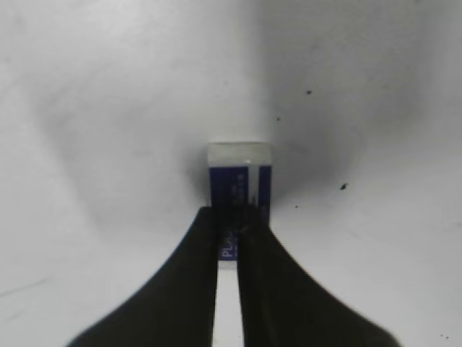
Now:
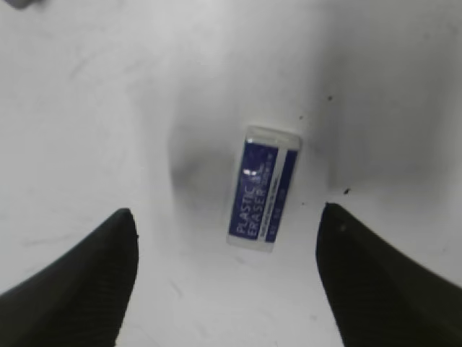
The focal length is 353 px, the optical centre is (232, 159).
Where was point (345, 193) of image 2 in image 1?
[342, 188]
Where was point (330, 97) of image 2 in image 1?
[308, 91]
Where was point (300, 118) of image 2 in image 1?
[277, 119]
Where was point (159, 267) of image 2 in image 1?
hidden
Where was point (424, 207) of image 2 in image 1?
[432, 190]
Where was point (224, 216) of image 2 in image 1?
hidden
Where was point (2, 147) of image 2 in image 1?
out of view
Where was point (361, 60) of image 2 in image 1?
[342, 40]
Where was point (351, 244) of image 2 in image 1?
on the gripper
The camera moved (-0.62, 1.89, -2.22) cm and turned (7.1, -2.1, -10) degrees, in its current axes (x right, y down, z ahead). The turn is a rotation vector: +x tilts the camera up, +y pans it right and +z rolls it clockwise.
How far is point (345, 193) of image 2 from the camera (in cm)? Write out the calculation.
Same point in image 1: (342, 188)
Lens distortion: small
Without the rotation = (342, 188) rotated by (-7.1, 2.1, 10) degrees = (348, 254)
Disparity in y = 254 − 193 = 61 px
Pixels from centre = 254 − 159 = 95 px
Depth = (focal length × move down − pixels from centre × move ahead) ÷ disparity = (353 × 1.89 − 95 × (-2.22)) ÷ 61 = (667.17 − (-210.9)) ÷ 61 = 878.07 ÷ 61 = 14.4 cm
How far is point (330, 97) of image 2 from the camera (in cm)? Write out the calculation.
Same point in image 1: (308, 91)
Lens distortion: small
Without the rotation = (308, 91) rotated by (-7.1, 2.1, 10) degrees = (327, 150)
Disparity in y = 150 − 97 = 53 px
Pixels from centre = 150 − 159 = -9 px
Depth = (focal length × move down − pixels from centre × move ahead) ÷ disparity = (353 × 1.89 − (-9) × (-2.22)) ÷ 53 = (667.17 − 19.98) ÷ 53 = 647.19 ÷ 53 = 12.2 cm
